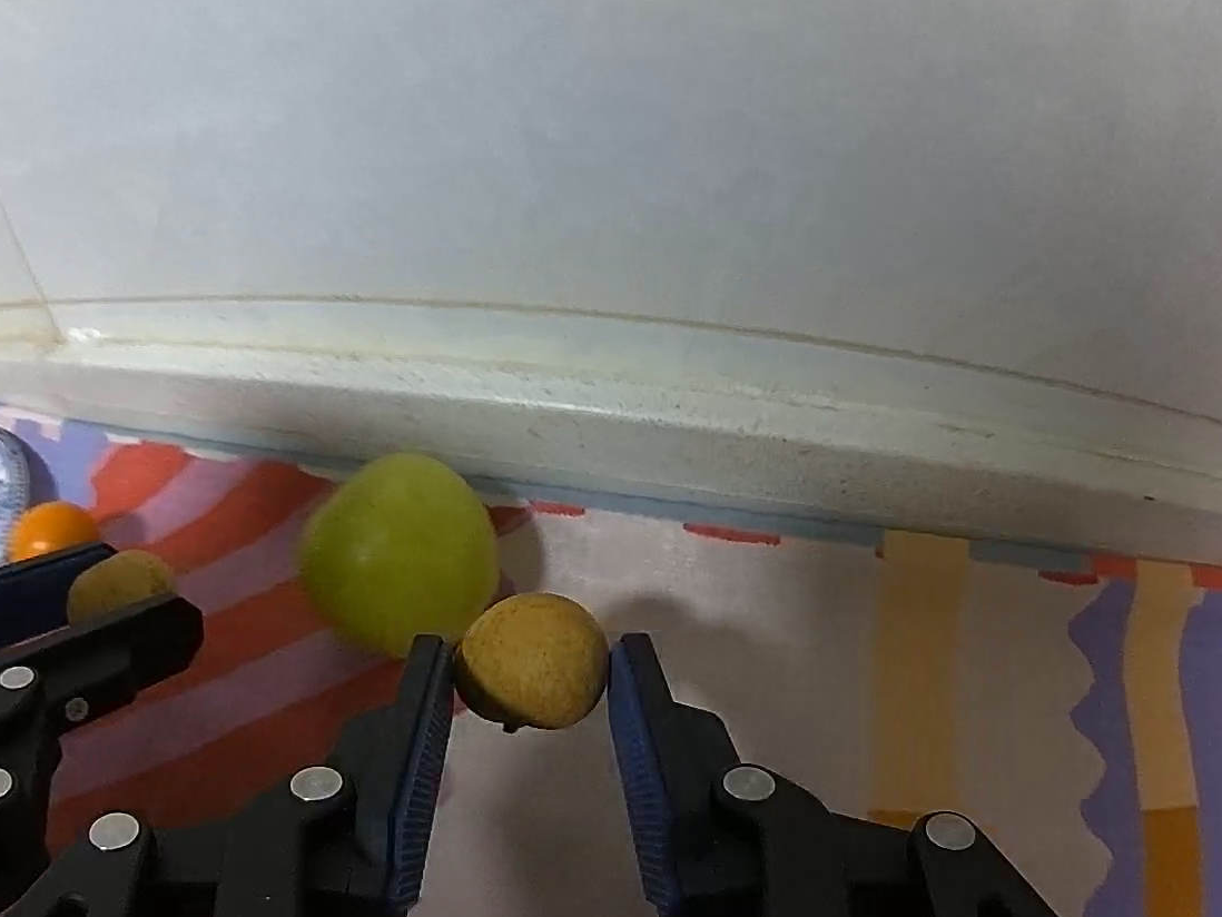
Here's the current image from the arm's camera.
Poking the orange fruit at (52, 525) so it moves toward the image's vertical centre line: left or right side?
=> left
Should the photographer's focus distance for the orange fruit at (52, 525) be set nearer or farther compared with that for the tan fruit at (534, 656)?
=> farther
Once the image is turned upside down by a half-turn rotation, is the orange fruit at (52, 525) on the right or left of the tan fruit at (534, 656)?
=> right
Suppose a robot drags the large yellow-green fruit at (398, 555) a little to the left. Relative to the image, is that away from the centre or toward the centre?
=> away from the centre
